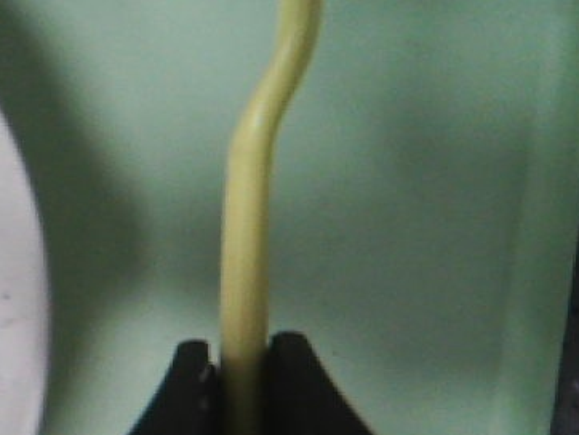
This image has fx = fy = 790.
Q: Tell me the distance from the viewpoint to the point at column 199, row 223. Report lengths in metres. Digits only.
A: 0.186
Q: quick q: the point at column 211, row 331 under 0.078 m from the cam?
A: No.
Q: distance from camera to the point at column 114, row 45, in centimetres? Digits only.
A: 18.1
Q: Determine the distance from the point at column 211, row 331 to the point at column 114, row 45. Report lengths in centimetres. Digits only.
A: 7.1
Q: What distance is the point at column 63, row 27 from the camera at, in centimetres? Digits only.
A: 17.9
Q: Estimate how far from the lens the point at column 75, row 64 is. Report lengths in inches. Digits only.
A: 7.1
